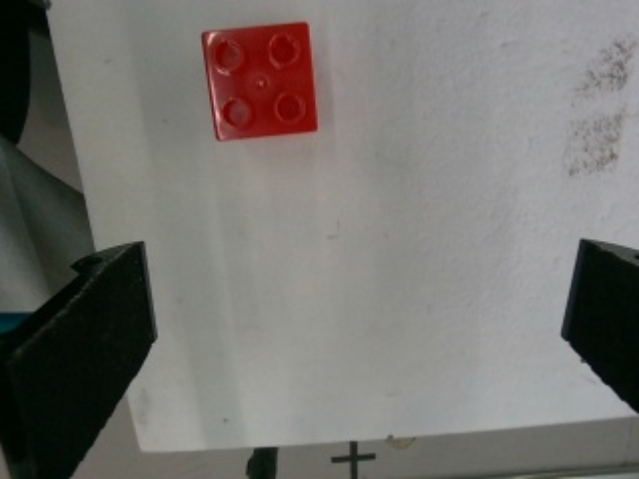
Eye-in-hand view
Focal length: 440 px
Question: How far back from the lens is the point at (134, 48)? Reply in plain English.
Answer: Somewhere near 6.2 inches.

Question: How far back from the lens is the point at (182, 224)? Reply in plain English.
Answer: Somewhere near 6.9 inches.

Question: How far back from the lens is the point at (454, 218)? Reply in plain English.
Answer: Somewhere near 7.2 inches.

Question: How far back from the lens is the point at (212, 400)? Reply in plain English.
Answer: Somewhere near 7.8 inches.

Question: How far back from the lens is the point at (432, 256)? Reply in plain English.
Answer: Somewhere near 7.3 inches.

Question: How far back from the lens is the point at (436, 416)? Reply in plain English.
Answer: Somewhere near 8.2 inches.

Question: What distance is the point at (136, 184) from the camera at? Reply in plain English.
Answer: About 6.7 inches.

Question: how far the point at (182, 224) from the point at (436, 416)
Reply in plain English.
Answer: 5.8 inches or so.

